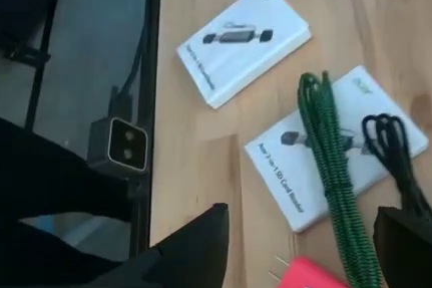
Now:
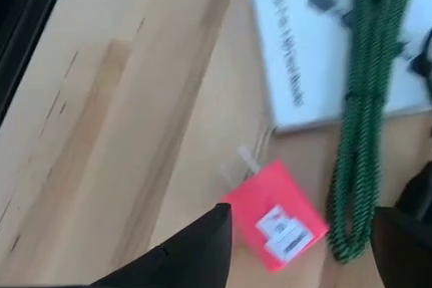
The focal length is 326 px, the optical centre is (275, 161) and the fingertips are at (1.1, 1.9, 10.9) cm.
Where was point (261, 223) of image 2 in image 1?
out of view
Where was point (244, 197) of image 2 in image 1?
out of view
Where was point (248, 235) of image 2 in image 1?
out of view
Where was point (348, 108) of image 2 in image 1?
[329, 201]
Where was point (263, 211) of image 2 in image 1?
out of view
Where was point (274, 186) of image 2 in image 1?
[299, 275]
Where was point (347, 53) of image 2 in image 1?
[315, 164]
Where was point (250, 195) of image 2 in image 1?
[287, 286]
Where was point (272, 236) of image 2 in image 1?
out of view
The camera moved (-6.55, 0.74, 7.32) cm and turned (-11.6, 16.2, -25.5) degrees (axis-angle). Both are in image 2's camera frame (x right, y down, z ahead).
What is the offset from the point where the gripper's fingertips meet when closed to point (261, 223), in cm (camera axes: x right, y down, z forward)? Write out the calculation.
Match in image 1: out of view, so can't triangulate
Estimated depth ≈ 13.2 cm
Right of the camera = (x - centre x) × depth / focal length = (261 - 275) × 13.2 / 326 = -0.6 cm
Down from the camera = (y - centre y) × depth / focal length = (223 - 161) × 13.2 / 326 = 2.5 cm
Offset = (right, down, depth) - fingertips = (-0.6, 2.5, 13.2) - (1.1, 1.9, 10.9) = (-1.7, 0.6, 2.3) cm
Is that point where the fingertips would close? no
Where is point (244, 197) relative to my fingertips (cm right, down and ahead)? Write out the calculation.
Match in image 1: out of view, so can't triangulate
Estimated depth ≈ 13.4 cm
Right of the camera = (x - centre x) × depth / focal length = (244 - 275) × 13.4 / 326 = -1.3 cm
Down from the camera = (y - centre y) × depth / focal length = (197 - 161) × 13.4 / 326 = 1.5 cm
Offset = (right, down, depth) - fingertips = (-1.3, 1.5, 13.4) - (1.1, 1.9, 10.9) = (-2.4, -0.4, 2.5) cm
Is that point where the fingertips would close? no
